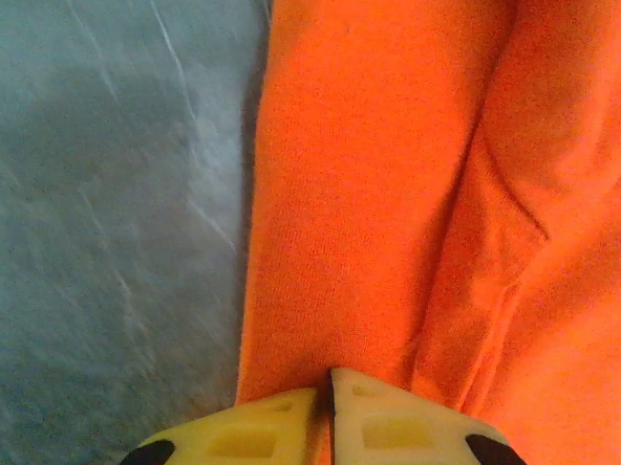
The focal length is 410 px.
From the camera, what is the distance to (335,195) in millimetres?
79

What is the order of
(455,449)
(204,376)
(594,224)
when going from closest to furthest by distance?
1. (455,449)
2. (204,376)
3. (594,224)

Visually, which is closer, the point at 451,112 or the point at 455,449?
the point at 455,449

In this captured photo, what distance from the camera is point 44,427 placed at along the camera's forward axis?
7.0cm

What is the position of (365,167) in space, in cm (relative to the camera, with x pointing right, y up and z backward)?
(1.1, 1.3, -8.0)

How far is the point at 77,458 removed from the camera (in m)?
0.07

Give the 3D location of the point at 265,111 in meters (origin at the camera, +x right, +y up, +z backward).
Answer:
(-0.008, 0.021, -0.073)

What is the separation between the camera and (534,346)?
0.10 meters

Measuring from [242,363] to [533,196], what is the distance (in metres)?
0.07

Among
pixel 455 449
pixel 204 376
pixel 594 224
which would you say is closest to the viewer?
pixel 455 449

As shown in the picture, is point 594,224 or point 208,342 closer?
point 208,342

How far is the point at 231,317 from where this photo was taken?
0.08 meters

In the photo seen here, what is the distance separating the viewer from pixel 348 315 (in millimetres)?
84

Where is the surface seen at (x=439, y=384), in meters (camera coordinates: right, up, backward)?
(0.029, -0.034, -0.092)

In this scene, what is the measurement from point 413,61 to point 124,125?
0.178 ft

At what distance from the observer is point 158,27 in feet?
0.22

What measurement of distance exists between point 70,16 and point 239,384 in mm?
69

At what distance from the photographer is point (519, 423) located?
10.9 centimetres

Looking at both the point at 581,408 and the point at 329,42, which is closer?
the point at 329,42

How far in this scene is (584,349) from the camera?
0.360ft

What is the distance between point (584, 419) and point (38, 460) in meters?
0.14

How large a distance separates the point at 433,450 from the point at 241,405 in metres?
0.04

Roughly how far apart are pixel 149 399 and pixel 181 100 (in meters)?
0.06
